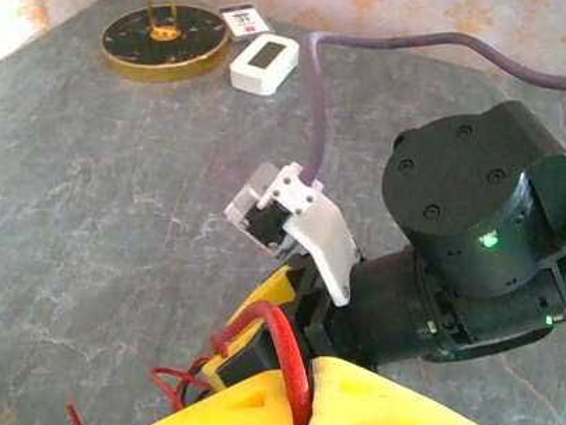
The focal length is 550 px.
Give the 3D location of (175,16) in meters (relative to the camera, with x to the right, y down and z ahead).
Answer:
(-0.136, -0.249, 0.693)

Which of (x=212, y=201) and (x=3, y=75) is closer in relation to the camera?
(x=212, y=201)

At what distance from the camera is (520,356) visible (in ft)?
1.287

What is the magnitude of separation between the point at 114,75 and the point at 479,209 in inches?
21.48

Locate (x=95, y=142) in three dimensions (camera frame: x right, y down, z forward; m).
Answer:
(-0.189, -0.072, 0.563)

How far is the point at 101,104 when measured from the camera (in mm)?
607

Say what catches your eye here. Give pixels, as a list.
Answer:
- red cable (280, 344)

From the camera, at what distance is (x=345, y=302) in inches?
11.00

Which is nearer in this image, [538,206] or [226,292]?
[538,206]

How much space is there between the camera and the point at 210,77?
63.9cm

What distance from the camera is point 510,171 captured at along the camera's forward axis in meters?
0.200

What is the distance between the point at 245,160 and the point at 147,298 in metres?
0.173

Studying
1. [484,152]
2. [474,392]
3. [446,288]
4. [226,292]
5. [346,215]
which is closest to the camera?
[484,152]

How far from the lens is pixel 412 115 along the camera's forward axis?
1.923ft

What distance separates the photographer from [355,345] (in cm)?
28.5

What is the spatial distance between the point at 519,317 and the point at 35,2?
69.2 cm

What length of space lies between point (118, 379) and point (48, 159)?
0.848 ft

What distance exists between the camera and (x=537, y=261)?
224mm
